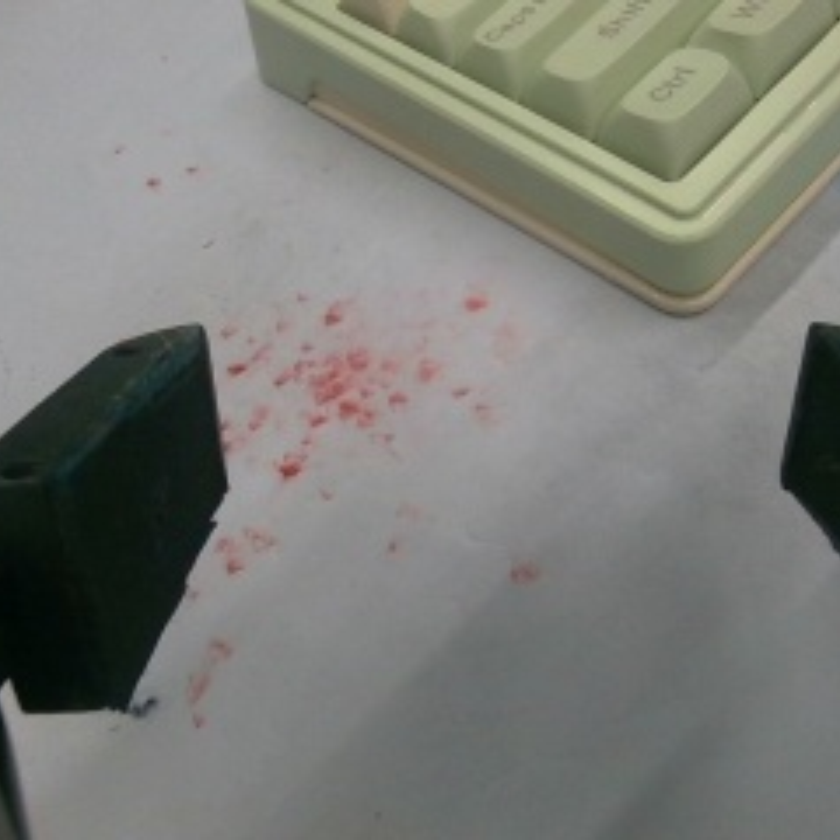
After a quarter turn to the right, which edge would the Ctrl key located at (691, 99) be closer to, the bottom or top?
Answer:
bottom
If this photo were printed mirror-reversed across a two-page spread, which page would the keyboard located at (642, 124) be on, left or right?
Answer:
left
